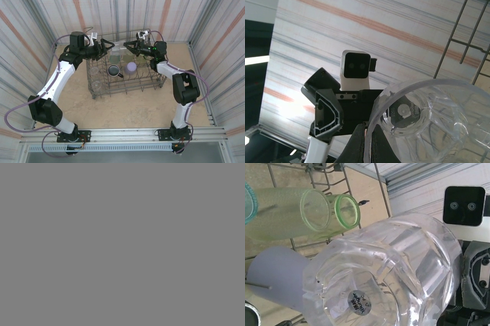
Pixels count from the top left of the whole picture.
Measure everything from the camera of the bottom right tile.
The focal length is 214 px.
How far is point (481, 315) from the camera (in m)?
0.216
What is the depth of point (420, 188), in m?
0.810
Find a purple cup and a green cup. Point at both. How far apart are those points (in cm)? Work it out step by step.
Purple cup: at (275, 276), depth ~ 28.3 cm
Green cup: at (303, 212), depth ~ 26.8 cm
Difference across the image ~ 9.3 cm
Depth difference = 28.3 - 26.8 = 1.5 cm
Total distance = sqrt(difference across the image**2 + depth difference**2) = sqrt(9.3**2 + 1.5**2) = 9.4 cm
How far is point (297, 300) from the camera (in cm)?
27.3
